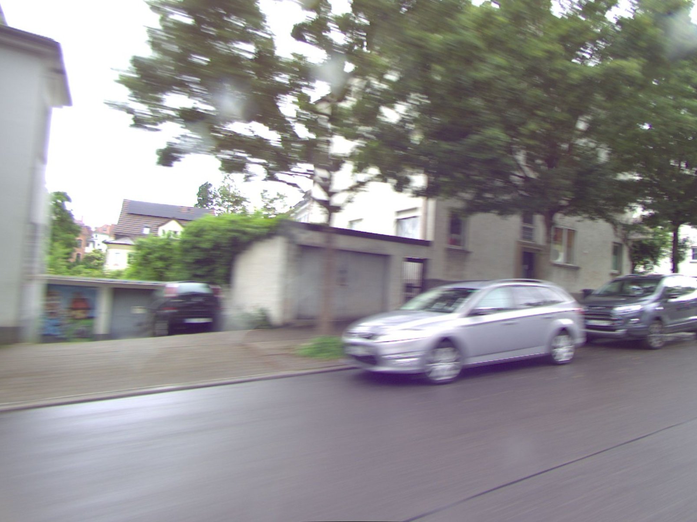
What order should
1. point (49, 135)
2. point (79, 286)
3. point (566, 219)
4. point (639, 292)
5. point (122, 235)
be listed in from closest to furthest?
point (639, 292) < point (49, 135) < point (79, 286) < point (566, 219) < point (122, 235)

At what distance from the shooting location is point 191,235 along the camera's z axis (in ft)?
49.0

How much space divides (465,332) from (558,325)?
8.11 ft

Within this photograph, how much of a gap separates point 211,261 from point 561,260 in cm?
1413

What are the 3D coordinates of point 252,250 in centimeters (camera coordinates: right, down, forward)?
(-295, -31, 1321)

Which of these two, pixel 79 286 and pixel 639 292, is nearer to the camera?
pixel 639 292

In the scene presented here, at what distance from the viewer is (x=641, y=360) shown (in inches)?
291

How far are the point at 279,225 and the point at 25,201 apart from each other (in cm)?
547

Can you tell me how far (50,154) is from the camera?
1186 cm

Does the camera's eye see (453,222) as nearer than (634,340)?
No

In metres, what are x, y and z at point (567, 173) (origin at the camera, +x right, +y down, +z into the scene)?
(5.81, -2.22, 11.25)

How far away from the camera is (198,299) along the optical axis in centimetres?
1201

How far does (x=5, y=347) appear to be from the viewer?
321 inches

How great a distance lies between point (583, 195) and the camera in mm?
12677

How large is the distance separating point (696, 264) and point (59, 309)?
45.9m

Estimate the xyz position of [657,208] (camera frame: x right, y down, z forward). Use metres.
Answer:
(10.31, -1.70, 14.10)

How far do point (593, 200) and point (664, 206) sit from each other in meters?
3.07

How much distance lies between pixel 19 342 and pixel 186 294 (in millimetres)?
3947

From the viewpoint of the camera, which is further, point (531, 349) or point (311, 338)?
point (311, 338)

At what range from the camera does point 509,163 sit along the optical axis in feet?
33.0

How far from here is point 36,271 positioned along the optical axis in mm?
10869

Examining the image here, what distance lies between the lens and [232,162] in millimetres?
10103

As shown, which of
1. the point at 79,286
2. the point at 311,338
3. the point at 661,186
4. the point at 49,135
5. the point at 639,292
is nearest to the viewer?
the point at 311,338
